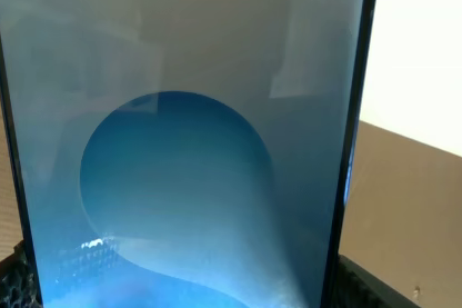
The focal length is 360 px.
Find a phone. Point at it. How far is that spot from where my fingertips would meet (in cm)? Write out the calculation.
Where the fingertips would meet: at (178, 276), depth ~ 9.5 cm
Phone: at (180, 53), depth ~ 7.1 cm
Forward = object depth - fingertip depth = 7.1 - 9.5 = -2.4 cm
Right of the fingertips ~ 0.1 cm
Down from the fingertips ~ -5.2 cm
Distance = sqrt(forward**2 + right**2 + down**2) = sqrt((-2.4)**2 + 0.1**2 + (-5.2)**2) = 5.7 cm
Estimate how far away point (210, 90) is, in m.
0.07
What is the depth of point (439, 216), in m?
0.72
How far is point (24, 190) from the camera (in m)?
0.08
